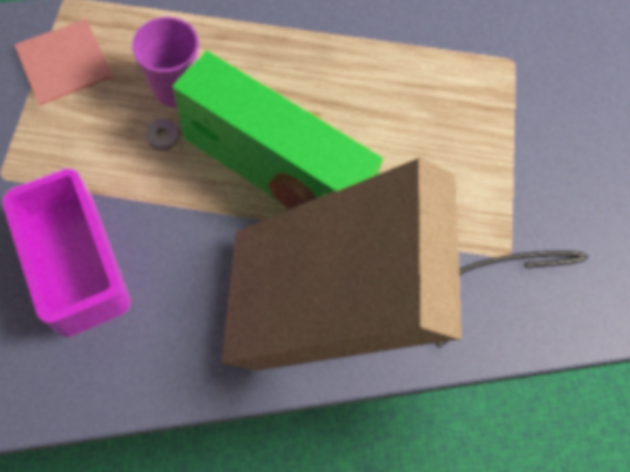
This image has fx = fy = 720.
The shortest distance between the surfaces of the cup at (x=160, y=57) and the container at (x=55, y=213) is 12.8 centimetres.
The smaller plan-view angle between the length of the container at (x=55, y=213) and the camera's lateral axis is 64°.
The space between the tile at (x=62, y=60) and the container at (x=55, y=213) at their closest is 12.5 centimetres.
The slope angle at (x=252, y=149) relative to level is 89°.
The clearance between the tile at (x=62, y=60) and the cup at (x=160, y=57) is 5.0 centimetres.
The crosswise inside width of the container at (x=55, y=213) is 6.3 centimetres.
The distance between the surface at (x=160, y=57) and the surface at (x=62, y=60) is 12.6 centimetres.
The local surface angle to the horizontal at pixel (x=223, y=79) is 0°.
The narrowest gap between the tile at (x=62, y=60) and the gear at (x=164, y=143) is 8.3 centimetres.
